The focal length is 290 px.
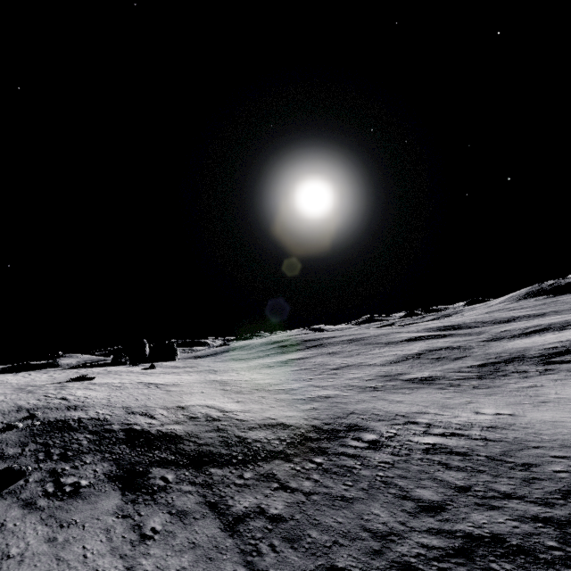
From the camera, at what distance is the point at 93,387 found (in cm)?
3516

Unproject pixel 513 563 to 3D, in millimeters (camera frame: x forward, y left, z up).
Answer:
(8898, -7105, -8662)

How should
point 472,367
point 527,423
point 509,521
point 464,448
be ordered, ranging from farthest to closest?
point 472,367 > point 527,423 > point 464,448 > point 509,521

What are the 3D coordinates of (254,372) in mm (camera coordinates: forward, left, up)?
(53062, 5721, -16167)

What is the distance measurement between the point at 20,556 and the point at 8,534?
1.79m

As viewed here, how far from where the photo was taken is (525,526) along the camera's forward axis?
33.1ft

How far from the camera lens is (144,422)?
23.7 metres

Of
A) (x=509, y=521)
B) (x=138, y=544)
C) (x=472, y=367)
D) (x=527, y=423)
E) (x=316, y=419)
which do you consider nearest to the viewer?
(x=509, y=521)

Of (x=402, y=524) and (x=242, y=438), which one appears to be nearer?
(x=402, y=524)

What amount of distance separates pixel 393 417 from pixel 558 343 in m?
30.7

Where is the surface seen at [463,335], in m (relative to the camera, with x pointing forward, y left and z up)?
(62.03, -38.67, -10.95)

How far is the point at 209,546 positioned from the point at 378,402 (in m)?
18.1

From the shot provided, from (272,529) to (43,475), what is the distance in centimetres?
1400

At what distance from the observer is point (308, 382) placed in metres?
37.5

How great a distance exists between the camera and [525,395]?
22422mm

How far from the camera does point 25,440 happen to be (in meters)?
19.9

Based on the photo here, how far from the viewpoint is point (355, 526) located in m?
11.3

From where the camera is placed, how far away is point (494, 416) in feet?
63.4

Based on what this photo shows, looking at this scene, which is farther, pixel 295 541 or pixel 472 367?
pixel 472 367

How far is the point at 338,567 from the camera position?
969 cm

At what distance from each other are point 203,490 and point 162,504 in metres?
1.99

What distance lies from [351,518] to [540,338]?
47.6 m

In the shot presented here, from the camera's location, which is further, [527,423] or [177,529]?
[527,423]
